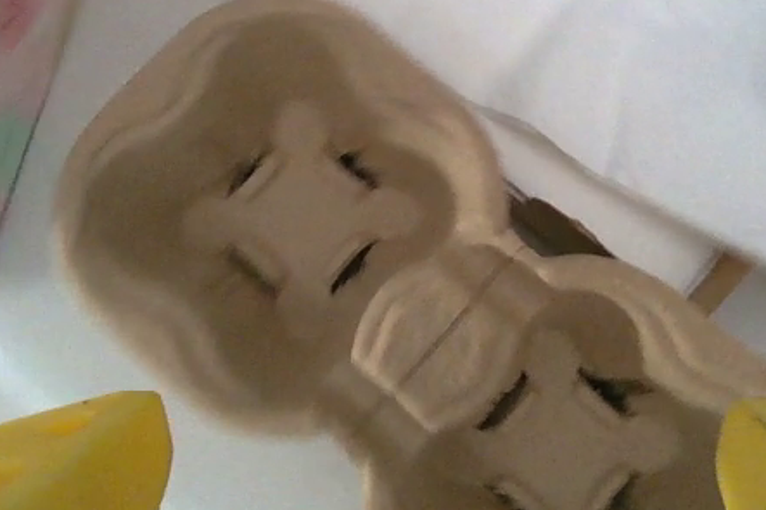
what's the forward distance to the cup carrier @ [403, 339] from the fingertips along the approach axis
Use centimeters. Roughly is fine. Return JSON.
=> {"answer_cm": 7}
